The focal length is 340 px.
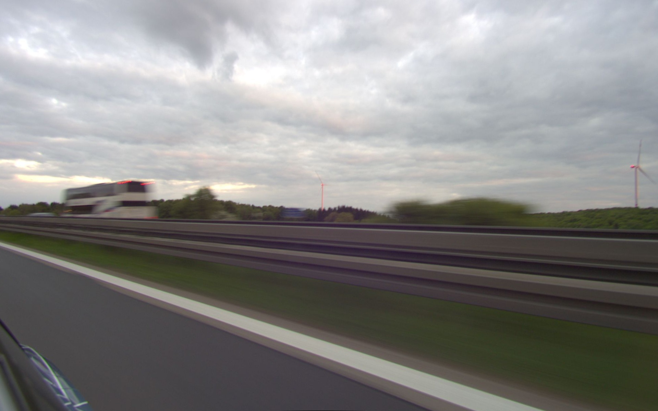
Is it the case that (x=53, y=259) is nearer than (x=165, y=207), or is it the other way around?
(x=53, y=259)

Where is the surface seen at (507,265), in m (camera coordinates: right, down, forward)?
(2.84, 0.93, 5.29)

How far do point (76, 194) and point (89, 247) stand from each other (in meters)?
26.6

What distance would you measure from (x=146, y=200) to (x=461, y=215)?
2272 centimetres

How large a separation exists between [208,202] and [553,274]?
3876 cm

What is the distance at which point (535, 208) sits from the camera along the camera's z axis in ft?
66.6

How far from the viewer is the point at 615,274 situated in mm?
4456

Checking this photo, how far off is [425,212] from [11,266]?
19.3 metres

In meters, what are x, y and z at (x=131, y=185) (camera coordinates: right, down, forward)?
(-14.50, -1.39, 25.75)

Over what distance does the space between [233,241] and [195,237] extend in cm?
205

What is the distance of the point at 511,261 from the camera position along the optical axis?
5.20 metres

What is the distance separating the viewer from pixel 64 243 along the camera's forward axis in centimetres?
1362

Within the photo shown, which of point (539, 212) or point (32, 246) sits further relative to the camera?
point (539, 212)

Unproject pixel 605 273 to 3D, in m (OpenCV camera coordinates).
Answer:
(3.71, 0.88, 4.51)

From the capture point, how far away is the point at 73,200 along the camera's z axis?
33268mm

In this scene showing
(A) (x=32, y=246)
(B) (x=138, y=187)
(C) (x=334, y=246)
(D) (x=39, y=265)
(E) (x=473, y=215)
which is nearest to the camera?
(C) (x=334, y=246)

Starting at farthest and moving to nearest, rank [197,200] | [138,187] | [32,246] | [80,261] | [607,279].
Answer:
[197,200] > [138,187] > [32,246] > [80,261] > [607,279]

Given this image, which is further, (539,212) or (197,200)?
(197,200)

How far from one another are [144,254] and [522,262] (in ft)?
31.6

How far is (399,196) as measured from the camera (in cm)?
2234

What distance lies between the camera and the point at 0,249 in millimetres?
13440

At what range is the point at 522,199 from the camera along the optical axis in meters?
22.4

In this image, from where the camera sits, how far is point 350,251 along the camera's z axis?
7.15 m
